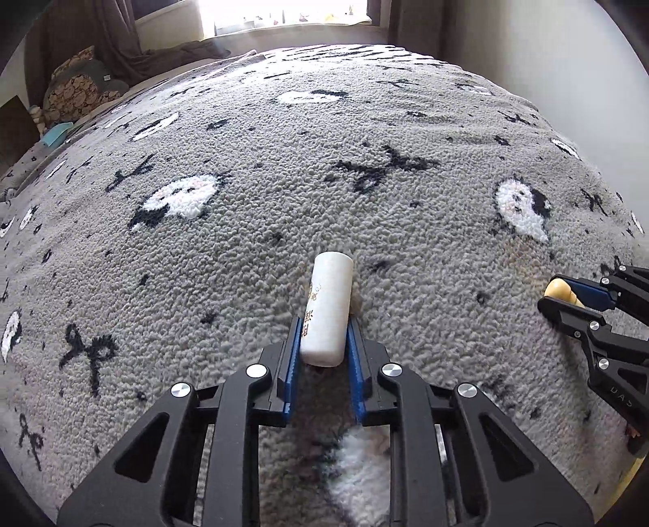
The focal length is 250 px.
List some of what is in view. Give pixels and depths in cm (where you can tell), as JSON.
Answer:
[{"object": "blanket", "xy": [252, 161], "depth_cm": 20.5}, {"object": "window", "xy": [283, 12]}, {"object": "white cylindrical bottle", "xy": [327, 307], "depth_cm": 10.8}]

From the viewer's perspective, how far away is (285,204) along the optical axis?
0.17m

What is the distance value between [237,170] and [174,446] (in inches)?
8.05

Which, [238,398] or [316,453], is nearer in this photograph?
[238,398]

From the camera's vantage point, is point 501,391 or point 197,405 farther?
point 501,391

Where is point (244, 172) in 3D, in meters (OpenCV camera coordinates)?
(-0.068, -0.075, 0.195)

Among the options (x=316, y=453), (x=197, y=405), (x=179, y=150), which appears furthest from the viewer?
(x=179, y=150)

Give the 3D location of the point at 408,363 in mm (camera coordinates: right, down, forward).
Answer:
(40, 49, 109)

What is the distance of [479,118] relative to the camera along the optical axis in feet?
0.93

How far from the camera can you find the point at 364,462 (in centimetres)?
8.3

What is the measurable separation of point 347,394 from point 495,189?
8.27 inches

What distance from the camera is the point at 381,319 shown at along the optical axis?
12.4 centimetres

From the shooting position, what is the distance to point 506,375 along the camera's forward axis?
100 mm

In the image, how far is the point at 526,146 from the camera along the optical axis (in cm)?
24.6

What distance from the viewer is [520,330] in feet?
0.37

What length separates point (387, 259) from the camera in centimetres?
14.3

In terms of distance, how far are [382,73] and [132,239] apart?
49.6 cm

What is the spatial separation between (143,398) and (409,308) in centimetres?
15.7
